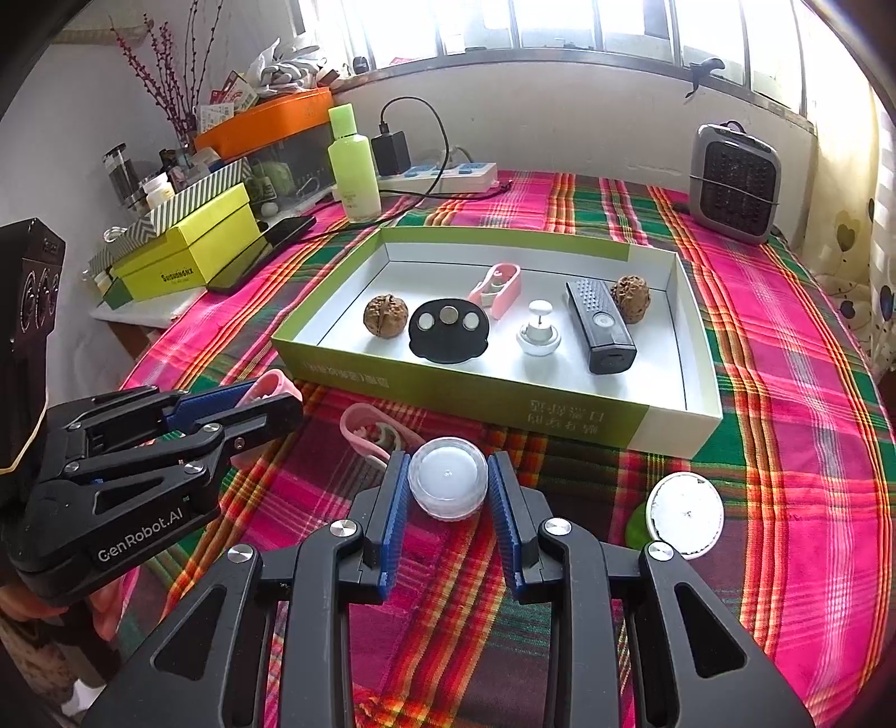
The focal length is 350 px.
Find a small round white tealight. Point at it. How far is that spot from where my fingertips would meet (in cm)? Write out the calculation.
Where the fingertips would meet: pixel (447, 471), depth ≈ 12.9 cm
Small round white tealight: pixel (449, 471), depth ≈ 11.6 cm
Forward = object depth − fingertip depth = 11.6 − 12.9 = -1.3 cm
Right of the fingertips ≈ 0.0 cm
Down from the fingertips ≈ -0.4 cm
Straight-line distance = √(forward² + right² + down²) = √((-1.3)² + 0.0² + (-0.4)²) = 1.4 cm
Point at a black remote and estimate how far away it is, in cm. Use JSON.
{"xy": [611, 350], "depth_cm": 16.2}
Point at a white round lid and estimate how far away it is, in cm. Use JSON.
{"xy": [686, 512], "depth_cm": 9.4}
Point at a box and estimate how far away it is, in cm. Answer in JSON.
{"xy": [611, 415], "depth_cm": 13.3}
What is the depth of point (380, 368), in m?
0.166
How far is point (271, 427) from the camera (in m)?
0.134
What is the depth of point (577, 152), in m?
0.470
